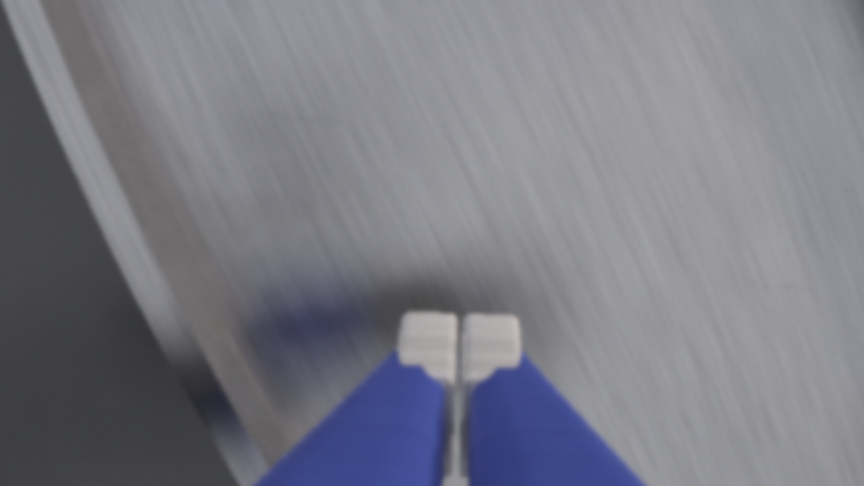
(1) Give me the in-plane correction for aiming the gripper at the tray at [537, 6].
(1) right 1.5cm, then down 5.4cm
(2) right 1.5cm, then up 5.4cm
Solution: 2
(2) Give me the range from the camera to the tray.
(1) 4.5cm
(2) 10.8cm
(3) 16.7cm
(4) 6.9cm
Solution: 3
